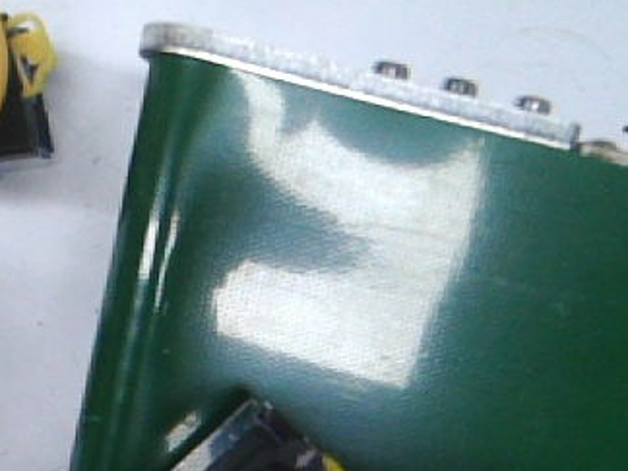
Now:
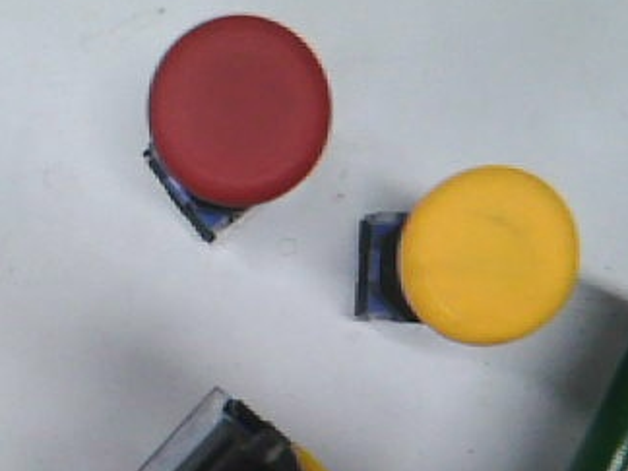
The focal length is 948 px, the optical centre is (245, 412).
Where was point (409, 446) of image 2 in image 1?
[25, 319]
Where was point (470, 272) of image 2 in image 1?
out of view
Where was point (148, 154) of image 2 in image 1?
out of view
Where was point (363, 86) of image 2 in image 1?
out of view
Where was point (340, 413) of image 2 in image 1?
out of view
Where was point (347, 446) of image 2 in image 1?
out of view
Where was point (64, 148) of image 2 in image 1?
out of view
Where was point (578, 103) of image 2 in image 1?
out of view
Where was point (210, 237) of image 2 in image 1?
out of view
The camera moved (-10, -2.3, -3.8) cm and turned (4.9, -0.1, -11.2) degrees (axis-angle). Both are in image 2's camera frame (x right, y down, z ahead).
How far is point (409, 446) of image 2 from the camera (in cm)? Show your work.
Same point in image 1: (25, 319)
Lens distortion: small
Without the rotation = (25, 319) rotated by (-4.9, 0.1, 11.2) degrees = (42, 359)
Disparity in x = 42 - 409 = -367 px
Pixels from centre = 42 - 245 = -203 px
Depth = (focal length * move right - pixels from centre * move ahead) / disparity = (948 * (-10) - (-203) * (-3.8)) / (-367) = (-9480 - 771.4) / (-367) = -10251.4 / (-367) = 27.9 cm
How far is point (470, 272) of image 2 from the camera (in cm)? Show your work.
Same point in image 1: out of view, so can't triangulate
Estimated depth ≈ 20.3 cm
